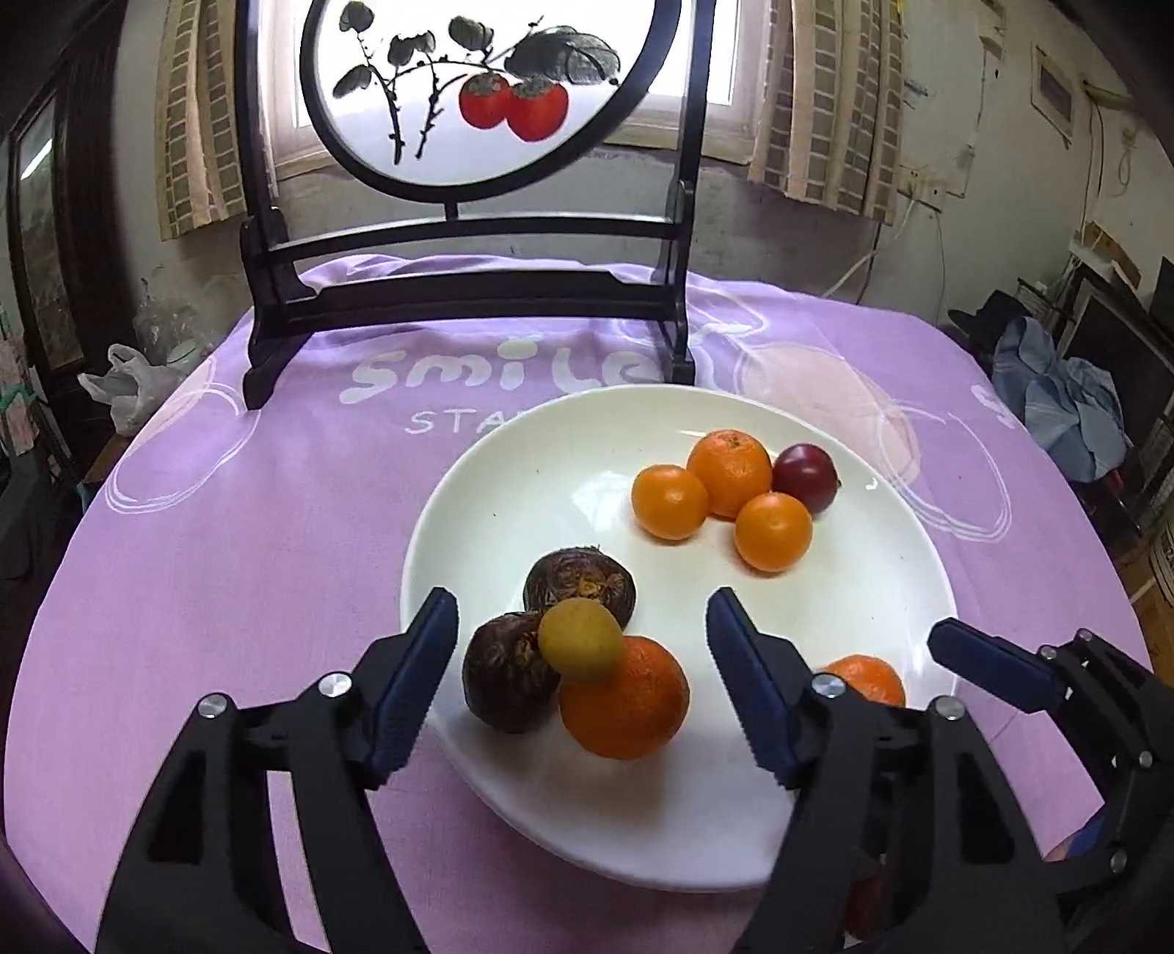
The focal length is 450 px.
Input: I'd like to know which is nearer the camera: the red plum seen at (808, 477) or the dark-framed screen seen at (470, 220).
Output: Should be the red plum.
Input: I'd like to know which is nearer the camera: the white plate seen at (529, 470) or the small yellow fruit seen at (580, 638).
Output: Should be the small yellow fruit.
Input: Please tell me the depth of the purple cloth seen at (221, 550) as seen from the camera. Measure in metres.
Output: The purple cloth seen at (221, 550) sits about 0.193 m away.
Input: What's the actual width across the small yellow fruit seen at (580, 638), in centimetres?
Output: I'd put it at 2.6 cm.
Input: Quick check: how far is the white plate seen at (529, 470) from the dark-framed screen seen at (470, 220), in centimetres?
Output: About 19.8 cm.
